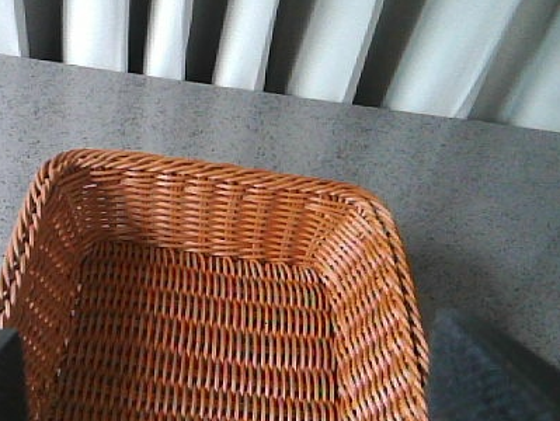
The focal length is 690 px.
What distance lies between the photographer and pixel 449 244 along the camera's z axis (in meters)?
0.58

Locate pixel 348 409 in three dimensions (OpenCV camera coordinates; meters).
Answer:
(0.040, 0.118, 0.417)

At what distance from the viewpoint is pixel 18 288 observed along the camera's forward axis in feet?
1.22

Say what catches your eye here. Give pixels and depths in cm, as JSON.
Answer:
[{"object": "brown basket", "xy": [214, 303], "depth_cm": 45.9}]

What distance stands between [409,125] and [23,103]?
372 millimetres

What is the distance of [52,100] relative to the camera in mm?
602

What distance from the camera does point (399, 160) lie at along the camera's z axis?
0.65 m

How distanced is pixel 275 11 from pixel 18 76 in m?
0.24

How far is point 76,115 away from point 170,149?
0.293ft

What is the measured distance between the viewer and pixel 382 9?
26.27 inches

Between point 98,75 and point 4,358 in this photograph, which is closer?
point 4,358

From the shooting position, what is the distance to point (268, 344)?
1.455 ft

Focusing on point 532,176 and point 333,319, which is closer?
point 333,319

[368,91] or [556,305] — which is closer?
[556,305]

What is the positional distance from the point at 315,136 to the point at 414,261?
166 millimetres

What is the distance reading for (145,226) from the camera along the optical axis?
0.48 meters

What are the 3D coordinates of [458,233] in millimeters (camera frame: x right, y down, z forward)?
(150, 19, 592)

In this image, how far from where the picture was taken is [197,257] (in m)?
0.49
